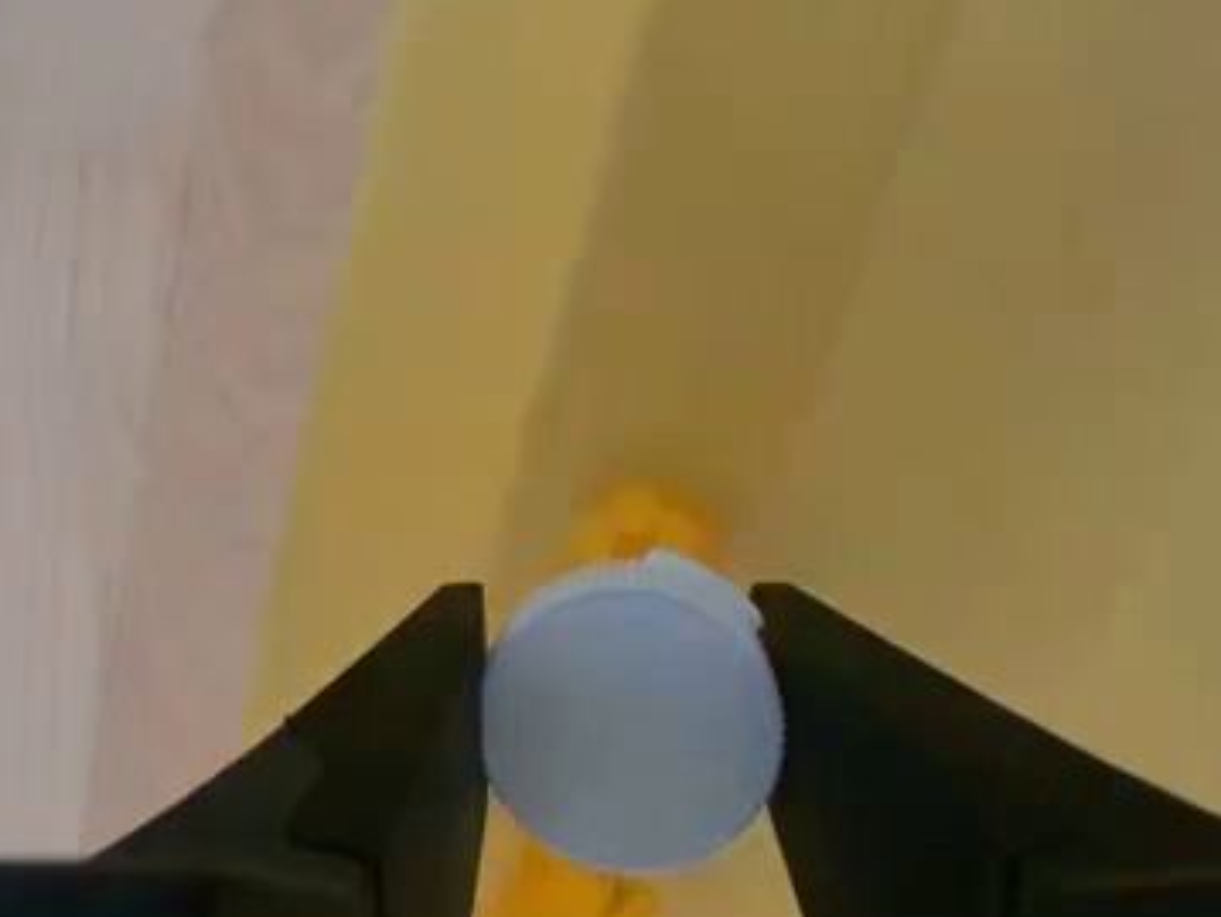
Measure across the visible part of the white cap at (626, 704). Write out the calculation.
Actual size ~ 2.6 cm
Opposite edges: (598, 569), (662, 872)
Size in the image = sqrt((662 - 598)**2 + (872 - 569)**2) = 310 px
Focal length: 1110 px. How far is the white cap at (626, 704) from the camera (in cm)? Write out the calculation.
Distance from the camera = focal length * actual size / size in the image = 1110 * 2.6 / 310 = 9.3 cm
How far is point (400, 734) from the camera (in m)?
0.074
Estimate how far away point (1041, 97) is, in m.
0.132
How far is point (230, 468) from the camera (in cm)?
17.0
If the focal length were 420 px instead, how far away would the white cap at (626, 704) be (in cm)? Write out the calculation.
Distance from the camera = focal length * actual size / size in the image = 420 * 2.6 / 310 = 3.5 cm
